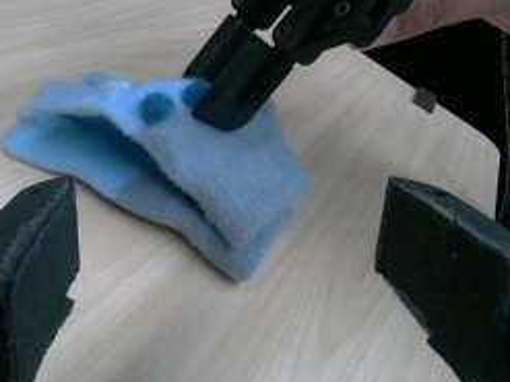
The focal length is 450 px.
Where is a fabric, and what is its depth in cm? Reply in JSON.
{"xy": [248, 176], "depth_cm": 18.6}
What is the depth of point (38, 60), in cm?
24.7
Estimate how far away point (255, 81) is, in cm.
17.5
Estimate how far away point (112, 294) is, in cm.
16.6
